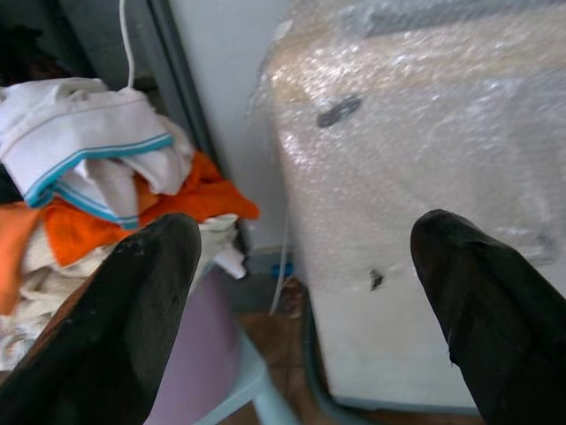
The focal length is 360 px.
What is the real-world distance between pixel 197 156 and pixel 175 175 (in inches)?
3.06

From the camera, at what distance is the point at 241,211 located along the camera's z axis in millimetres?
506

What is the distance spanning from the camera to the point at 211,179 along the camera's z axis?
1.671ft

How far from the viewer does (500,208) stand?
413mm

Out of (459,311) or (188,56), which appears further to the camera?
(188,56)

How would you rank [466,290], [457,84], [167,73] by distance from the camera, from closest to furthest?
1. [466,290]
2. [457,84]
3. [167,73]

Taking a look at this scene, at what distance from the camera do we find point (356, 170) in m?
0.435

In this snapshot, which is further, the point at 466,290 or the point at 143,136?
the point at 143,136

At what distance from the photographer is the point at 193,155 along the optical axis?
45.3 cm

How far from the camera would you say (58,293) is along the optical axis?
389mm

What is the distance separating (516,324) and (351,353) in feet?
2.363

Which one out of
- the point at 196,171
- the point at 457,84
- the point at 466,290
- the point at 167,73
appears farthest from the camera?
the point at 167,73

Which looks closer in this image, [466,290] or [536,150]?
[466,290]

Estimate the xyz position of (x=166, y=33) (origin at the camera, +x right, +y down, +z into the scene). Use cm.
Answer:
(-29.1, -43.7, 86.3)

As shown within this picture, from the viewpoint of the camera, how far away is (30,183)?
0.335 m

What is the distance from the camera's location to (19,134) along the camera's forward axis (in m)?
0.345

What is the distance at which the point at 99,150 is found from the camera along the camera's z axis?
344 mm

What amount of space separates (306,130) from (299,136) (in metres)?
0.012

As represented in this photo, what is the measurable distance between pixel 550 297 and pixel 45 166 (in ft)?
1.277

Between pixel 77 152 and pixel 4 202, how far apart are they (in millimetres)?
109

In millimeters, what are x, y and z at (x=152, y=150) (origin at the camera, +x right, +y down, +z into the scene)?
(-145, -68, 387)

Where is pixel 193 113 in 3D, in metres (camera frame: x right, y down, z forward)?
(-0.248, -0.266, 0.951)

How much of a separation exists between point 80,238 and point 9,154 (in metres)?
0.102
